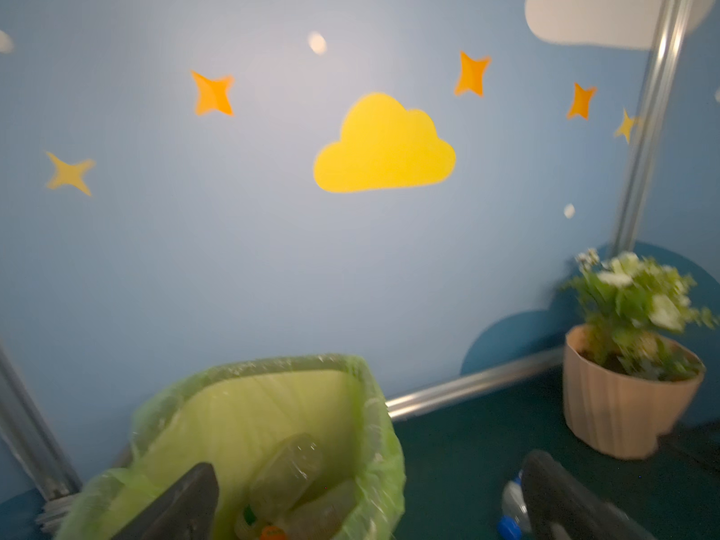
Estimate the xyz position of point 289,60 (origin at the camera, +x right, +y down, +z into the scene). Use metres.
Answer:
(-0.091, -0.251, 0.420)

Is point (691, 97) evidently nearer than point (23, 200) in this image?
No

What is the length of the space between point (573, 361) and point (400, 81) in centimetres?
54.4

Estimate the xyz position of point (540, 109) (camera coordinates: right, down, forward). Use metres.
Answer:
(0.317, -0.260, 0.552)

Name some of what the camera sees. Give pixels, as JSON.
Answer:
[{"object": "clear bottle", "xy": [286, 467]}]

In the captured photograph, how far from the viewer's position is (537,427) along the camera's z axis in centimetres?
64.3

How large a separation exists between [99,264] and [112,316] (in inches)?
2.78

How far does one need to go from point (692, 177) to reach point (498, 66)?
499 mm

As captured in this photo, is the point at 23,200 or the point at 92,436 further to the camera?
the point at 92,436

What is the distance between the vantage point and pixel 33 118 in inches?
14.21

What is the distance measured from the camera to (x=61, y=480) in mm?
455

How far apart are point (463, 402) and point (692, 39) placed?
792mm

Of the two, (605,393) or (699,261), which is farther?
(699,261)

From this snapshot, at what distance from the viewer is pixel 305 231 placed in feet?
1.596

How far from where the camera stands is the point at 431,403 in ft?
2.000

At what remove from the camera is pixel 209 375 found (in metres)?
0.377

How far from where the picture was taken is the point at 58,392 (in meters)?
0.437

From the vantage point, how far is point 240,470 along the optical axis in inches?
15.57
